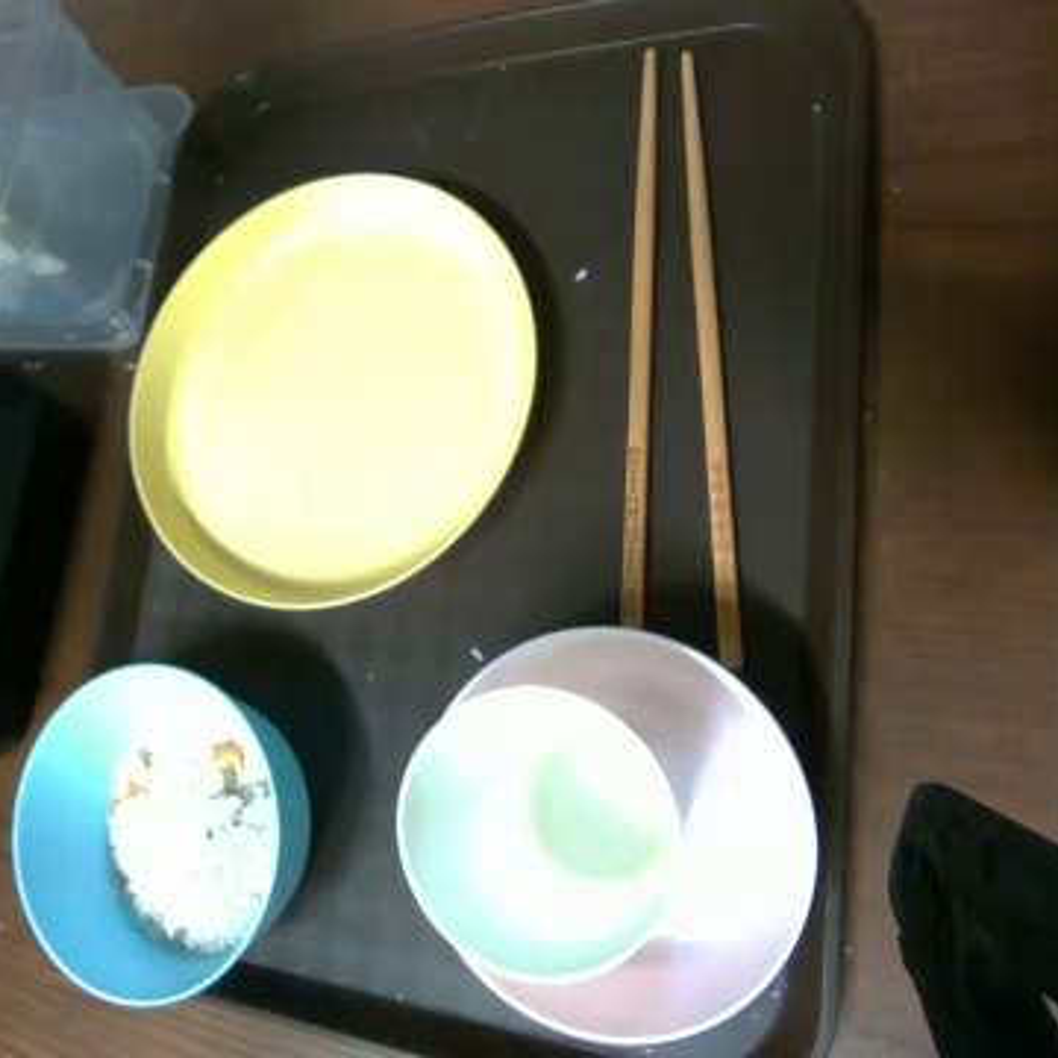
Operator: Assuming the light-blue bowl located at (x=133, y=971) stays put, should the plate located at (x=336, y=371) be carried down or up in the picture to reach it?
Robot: down
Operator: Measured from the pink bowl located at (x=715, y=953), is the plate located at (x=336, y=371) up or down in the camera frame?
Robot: up
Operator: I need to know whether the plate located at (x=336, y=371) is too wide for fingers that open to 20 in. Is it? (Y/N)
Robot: N
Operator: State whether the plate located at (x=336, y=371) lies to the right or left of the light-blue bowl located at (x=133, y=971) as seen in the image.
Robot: right
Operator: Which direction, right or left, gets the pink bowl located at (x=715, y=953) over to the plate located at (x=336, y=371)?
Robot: left
